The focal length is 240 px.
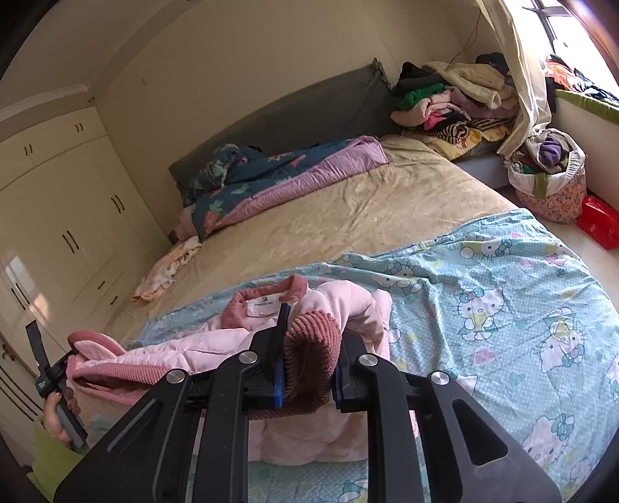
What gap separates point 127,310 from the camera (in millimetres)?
1086

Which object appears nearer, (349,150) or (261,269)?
(261,269)

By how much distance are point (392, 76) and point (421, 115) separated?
0.816 metres

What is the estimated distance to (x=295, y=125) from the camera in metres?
1.712

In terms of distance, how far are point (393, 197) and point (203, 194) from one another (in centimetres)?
132.3

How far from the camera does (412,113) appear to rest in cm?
123.5

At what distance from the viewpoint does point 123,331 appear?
88.5cm

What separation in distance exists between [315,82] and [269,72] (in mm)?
430

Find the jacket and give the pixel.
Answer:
(186, 350)

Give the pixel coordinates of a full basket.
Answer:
[549, 186]

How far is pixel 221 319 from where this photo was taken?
56.8cm

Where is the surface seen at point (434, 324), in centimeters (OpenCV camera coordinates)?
(21.3, 11.9, 34.7)

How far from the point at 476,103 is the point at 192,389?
5.525ft

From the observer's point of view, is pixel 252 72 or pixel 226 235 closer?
pixel 226 235

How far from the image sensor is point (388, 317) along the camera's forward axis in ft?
1.203

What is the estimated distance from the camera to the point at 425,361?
30.2 cm

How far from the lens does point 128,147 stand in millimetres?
2047

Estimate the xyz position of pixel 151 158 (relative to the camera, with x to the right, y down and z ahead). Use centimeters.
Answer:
(-179.4, -109.7, 213.2)

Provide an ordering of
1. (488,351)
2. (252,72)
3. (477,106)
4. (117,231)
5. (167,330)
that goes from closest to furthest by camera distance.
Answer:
(488,351)
(167,330)
(477,106)
(252,72)
(117,231)
